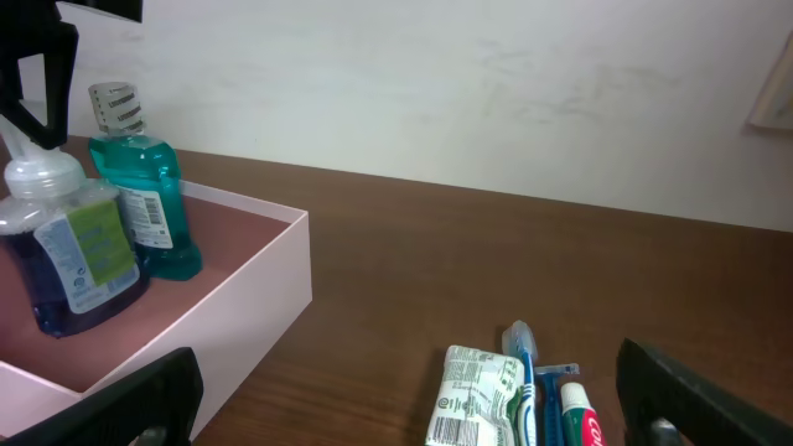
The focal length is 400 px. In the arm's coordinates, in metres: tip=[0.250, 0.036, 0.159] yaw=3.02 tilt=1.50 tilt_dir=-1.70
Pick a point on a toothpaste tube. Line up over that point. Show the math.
Toothpaste tube: pixel (576, 416)
Spot straight below the gripper: below the picture
Gap right in the picture ≈ 0.129 m
Gap up in the picture ≈ 0.099 m
Picture right, in the arm's axes = (cos(yaw), sin(yaw)) = (cos(3.02), sin(3.02)) = (-0.993, 0.121)
Picture up, in the arm's axes = (-sin(yaw), cos(yaw)) = (-0.121, -0.993)
Move = gap right × picture right + gap up × picture up = 0.129 × (-0.993, 0.121) + 0.099 × (-0.121, -0.993) = (-0.140, -0.083) m
Target = tip + move = (0.250, 0.036) + (-0.140, -0.083) = (0.110, -0.047) m
Length of the move = √((-0.140)² + (-0.083)²) = 0.163 m
Lined up already (within 0.02 m)? 0.163 ≥ 0.02, so no
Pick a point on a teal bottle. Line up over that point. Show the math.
Teal bottle: pixel (148, 206)
Spot straight below the gripper: below the picture
Gap right in the picture ≈ -0.199 m
Gap up in the picture ≈ 0.230 m
Picture right, in the arm's axes = (cos(yaw), sin(yaw)) = (cos(3.02), sin(3.02)) = (-0.993, 0.121)
Picture up, in the arm's axes = (-sin(yaw), cos(yaw)) = (-0.121, -0.993)
Move = gap right × picture right + gap up × picture up = -0.199 × (-0.993, 0.121) + 0.230 × (-0.121, -0.993) = (0.170, -0.252) m
Target = tip + move = (0.250, 0.036) + (0.170, -0.252) = (0.420, -0.216) m
Length of the move = √(0.170² + (-0.252)²) = 0.304 m
Lined up already (within 0.02 m)? 0.304 ≥ 0.02, so no
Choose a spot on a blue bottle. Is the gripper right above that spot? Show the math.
Blue bottle: pixel (74, 262)
Spot straight below the gripper: below the picture
Gap right in the picture ≈ -0.221 m
Gap up in the picture ≈ 0.166 m
Picture right, in the arm's axes = (cos(yaw), sin(yaw)) = (cos(3.02), sin(3.02)) = (-0.993, 0.121)
Picture up, in the arm's axes = (-sin(yaw), cos(yaw)) = (-0.121, -0.993)
Move = gap right × picture right + gap up × picture up = -0.221 × (-0.993, 0.121) + 0.166 × (-0.121, -0.993) = (0.199, -0.192) m
Target = tip + move = (0.250, 0.036) + (0.199, -0.192) = (0.449, -0.156) m
Length of the move = √(0.199² + (-0.192)²) = 0.277 m
Lined up (within 0.02 m)? 0.277 ≥ 0.02, so no
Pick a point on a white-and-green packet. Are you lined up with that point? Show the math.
White-and-green packet: pixel (477, 390)
Spot straight below the gripper: below the picture
Gap right in the picture ≈ 0.063 m
Gap up in the picture ≈ 0.104 m
Picture right, in the arm's axes = (cos(yaw), sin(yaw)) = (cos(3.02), sin(3.02)) = (-0.993, 0.121)
Picture up, in the arm's axes = (-sin(yaw), cos(yaw)) = (-0.121, -0.993)
Move = gap right × picture right + gap up × picture up = 0.063 × (-0.993, 0.121) + 0.104 × (-0.121, -0.993) = (-0.075, -0.096) m
Target = tip + move = (0.250, 0.036) + (-0.075, -0.096) = (0.175, -0.060) m
Length of the move = √((-0.075)² + (-0.096)²) = 0.122 m
Lined up (within 0.02 m)? 0.122 ≥ 0.02, so no
